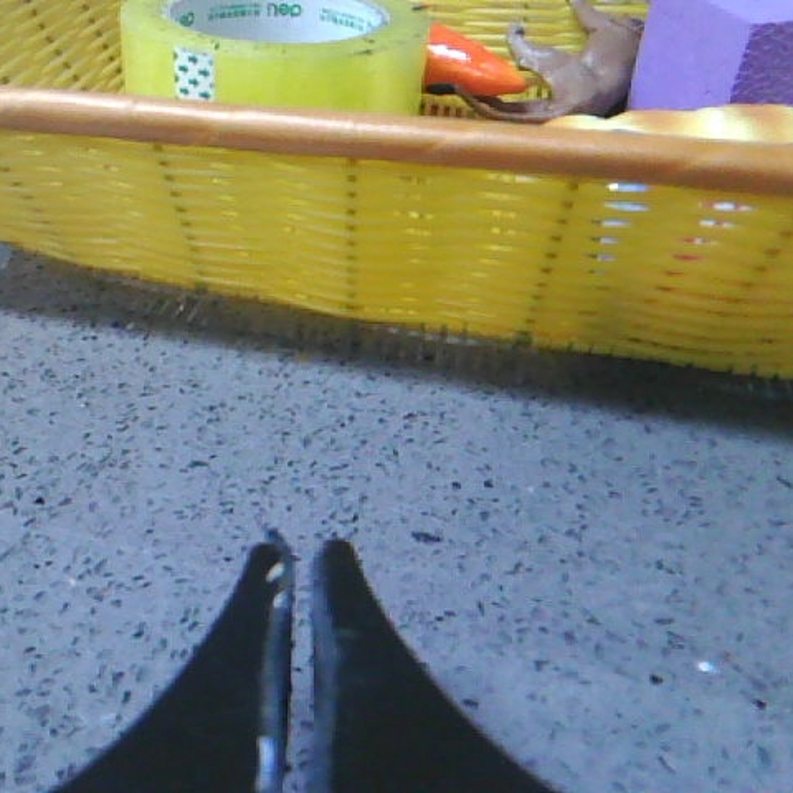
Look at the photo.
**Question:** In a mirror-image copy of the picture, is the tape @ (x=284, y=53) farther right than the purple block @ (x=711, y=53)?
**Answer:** yes

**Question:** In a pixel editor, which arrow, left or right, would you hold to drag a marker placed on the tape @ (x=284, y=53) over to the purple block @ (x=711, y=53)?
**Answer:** right

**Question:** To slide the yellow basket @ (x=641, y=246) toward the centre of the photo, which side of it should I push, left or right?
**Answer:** right

